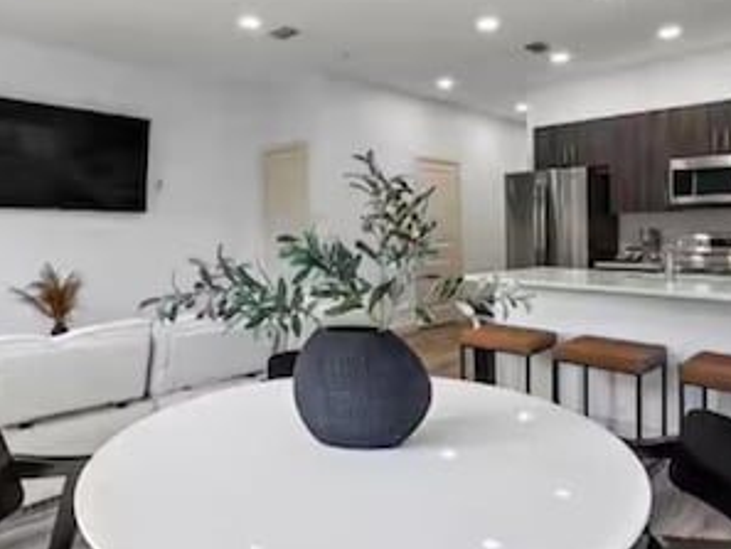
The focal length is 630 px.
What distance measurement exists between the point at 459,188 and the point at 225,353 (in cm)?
531

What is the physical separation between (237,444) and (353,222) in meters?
5.19

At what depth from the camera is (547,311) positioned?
3.95m

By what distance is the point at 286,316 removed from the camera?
1.45 meters

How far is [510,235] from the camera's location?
6.24 m

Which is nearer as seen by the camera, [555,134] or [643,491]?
[643,491]

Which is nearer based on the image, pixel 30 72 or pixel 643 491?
pixel 643 491

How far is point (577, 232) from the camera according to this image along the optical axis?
18.6ft

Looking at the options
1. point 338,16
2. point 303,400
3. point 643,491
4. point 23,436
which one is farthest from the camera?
point 338,16

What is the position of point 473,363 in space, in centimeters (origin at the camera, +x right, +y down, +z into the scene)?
(69, 55, 405)

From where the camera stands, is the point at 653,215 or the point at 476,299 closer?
the point at 476,299

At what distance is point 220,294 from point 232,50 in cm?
435

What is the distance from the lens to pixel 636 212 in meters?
5.63

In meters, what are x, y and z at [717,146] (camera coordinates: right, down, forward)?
(2.83, -1.04, 5.01)

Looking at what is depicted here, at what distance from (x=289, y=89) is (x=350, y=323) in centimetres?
558

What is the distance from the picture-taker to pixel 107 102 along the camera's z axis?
5590 millimetres

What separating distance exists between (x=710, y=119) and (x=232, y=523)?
17.2 ft

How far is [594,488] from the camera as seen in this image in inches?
47.5

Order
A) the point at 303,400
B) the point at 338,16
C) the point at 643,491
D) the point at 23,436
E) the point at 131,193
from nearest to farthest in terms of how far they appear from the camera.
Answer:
1. the point at 643,491
2. the point at 303,400
3. the point at 23,436
4. the point at 338,16
5. the point at 131,193

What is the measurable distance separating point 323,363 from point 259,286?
0.73 feet

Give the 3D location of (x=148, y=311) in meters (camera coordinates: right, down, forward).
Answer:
(-1.95, 0.32, 5.72)

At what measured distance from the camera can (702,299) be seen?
312 cm

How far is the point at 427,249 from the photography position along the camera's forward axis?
151 centimetres
